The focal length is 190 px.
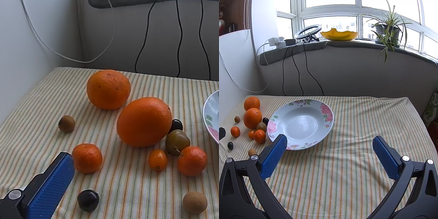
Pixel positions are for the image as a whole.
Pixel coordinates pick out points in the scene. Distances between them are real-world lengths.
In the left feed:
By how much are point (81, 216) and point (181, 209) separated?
11.3cm

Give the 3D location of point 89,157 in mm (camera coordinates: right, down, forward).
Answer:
(-25, 57, 227)

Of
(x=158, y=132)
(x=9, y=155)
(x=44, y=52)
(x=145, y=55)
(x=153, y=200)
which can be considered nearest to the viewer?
(x=153, y=200)

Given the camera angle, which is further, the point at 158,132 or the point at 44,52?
the point at 44,52

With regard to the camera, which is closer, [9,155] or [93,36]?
[9,155]

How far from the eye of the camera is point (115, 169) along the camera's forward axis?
23.9cm

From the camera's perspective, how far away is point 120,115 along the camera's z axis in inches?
10.00

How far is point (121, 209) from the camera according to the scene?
19.6 cm

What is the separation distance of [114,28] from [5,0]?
32.2 centimetres

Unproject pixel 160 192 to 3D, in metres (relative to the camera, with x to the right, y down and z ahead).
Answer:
(0.056, 0.098, 0.203)

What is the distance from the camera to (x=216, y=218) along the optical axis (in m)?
0.162

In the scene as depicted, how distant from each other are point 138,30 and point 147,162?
0.386 m

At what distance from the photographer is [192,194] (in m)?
0.177

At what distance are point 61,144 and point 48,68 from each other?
25.0 cm

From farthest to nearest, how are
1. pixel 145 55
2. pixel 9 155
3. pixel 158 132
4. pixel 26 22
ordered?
pixel 145 55 > pixel 26 22 > pixel 9 155 > pixel 158 132

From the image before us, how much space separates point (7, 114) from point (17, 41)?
0.145 m

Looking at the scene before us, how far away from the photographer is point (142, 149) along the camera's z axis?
25.8 centimetres

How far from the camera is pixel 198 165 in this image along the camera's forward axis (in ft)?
0.647

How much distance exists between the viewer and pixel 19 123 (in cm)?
32.8

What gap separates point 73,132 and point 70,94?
4.14 inches

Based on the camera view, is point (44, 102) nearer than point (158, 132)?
No

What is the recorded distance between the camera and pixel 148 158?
232mm

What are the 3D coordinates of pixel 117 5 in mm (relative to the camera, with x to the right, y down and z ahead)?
(11, -286, 476)
